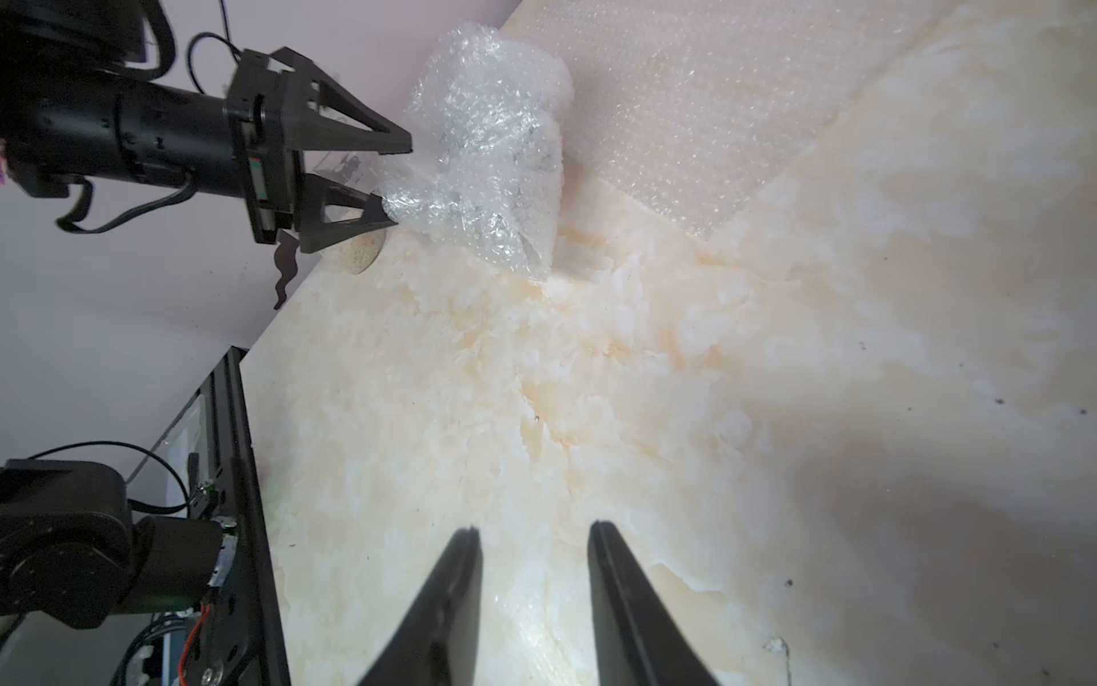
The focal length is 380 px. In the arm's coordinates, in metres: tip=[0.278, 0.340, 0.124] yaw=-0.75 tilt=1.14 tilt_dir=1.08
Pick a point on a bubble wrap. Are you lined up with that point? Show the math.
Bubble wrap: pixel (474, 189)
Where the gripper would land if lowered straight down: (659, 583)
Error right in the picture: about -0.070 m
Error up in the picture: about 0.219 m
Picture right, in the arm's axes = (cos(yaw), sin(yaw)) = (cos(-0.75), sin(-0.75)) = (0.732, -0.682)
Picture up, in the arm's axes = (-sin(yaw), cos(yaw)) = (0.682, 0.732)
Move = error right * picture right + error up * picture up = -0.070 * (0.732, -0.682) + 0.219 * (0.682, 0.732) = (0.098, 0.208) m
Target = tip + move = (0.278, 0.340) + (0.098, 0.208) = (0.376, 0.548) m
Length of the move = sqrt(0.098^2 + 0.208^2) = 0.230 m
Lined up (within 0.02 m)? 0.230 >= 0.02, so no
